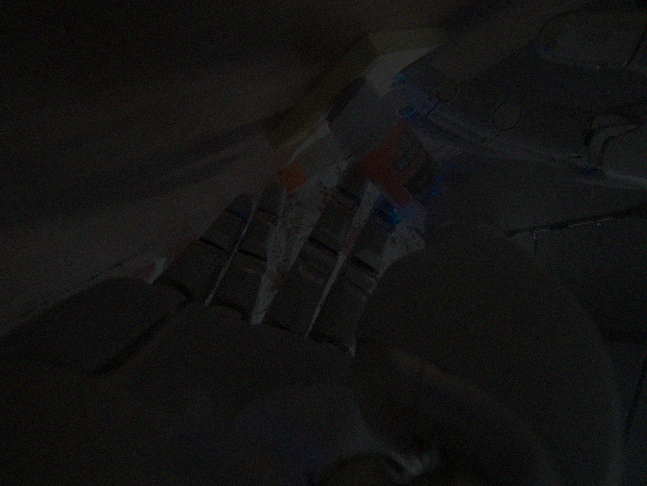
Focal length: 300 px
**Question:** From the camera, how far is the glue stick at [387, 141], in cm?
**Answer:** ~12.5 centimetres.

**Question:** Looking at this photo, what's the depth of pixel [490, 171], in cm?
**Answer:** ~186.3 centimetres.

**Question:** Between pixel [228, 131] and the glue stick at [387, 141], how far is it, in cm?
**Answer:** ~6.7 centimetres.

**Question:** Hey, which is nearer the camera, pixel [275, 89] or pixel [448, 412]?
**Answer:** Pixel [448, 412].

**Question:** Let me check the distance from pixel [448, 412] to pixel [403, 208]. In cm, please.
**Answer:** ~9.3 centimetres.

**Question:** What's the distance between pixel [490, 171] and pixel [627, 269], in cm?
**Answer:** ~79.5 centimetres.

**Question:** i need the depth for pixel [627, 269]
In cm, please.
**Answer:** ~157.1 centimetres.

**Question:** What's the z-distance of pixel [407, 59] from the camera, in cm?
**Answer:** ~14.9 centimetres.

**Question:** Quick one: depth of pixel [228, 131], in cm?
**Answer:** ~13.0 centimetres.

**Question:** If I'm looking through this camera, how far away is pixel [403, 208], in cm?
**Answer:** ~13.0 centimetres.

